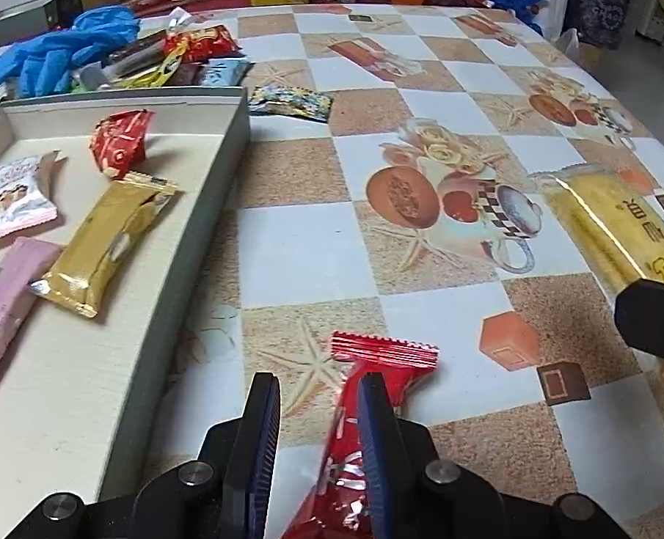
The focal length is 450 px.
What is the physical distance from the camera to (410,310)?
0.658 ft

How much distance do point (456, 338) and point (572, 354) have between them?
59 mm

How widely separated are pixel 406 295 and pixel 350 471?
0.096 metres

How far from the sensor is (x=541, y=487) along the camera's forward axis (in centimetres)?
14.8

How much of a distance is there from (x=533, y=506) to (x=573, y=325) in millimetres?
150

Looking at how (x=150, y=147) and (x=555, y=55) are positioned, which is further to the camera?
(x=555, y=55)

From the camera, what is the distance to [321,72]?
349 millimetres

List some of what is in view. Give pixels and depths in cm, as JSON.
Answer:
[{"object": "grey tray", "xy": [210, 206], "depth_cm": 21.0}, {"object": "small dark packet", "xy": [290, 103], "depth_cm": 29.6}, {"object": "red snack packet", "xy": [343, 470], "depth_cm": 13.0}]

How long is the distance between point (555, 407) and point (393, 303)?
8.7cm

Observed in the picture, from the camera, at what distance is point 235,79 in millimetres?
324

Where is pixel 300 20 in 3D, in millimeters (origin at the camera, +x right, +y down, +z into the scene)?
(-32, -270, 433)

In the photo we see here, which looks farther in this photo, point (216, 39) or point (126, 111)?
point (216, 39)

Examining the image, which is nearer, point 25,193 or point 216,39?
point 25,193

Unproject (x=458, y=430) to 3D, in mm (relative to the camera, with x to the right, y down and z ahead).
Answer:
(50, 63, 164)

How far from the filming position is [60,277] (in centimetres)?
17.7

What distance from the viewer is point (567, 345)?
0.625 feet

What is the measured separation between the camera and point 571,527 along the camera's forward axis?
0.061m

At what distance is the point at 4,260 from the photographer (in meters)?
0.182
